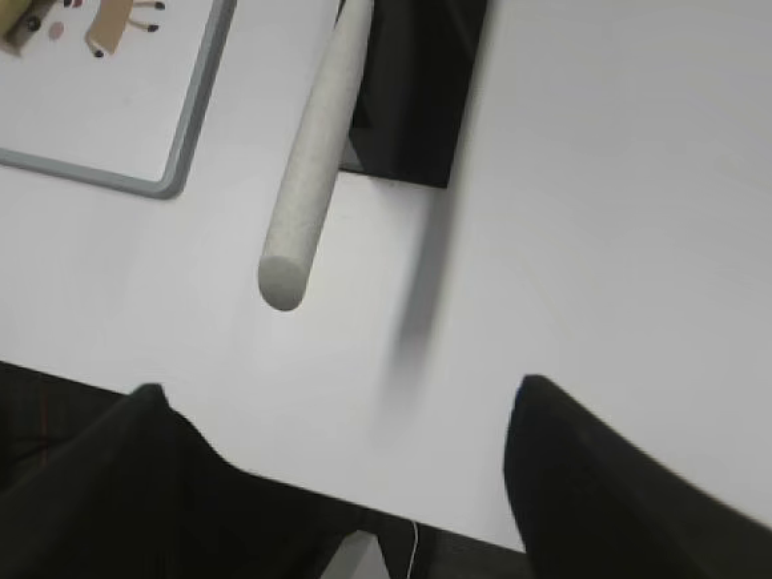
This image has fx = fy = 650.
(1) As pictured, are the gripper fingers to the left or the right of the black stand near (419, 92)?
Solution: left
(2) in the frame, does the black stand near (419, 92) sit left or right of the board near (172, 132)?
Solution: right
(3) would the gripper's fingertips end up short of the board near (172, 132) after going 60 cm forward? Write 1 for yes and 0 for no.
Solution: 0
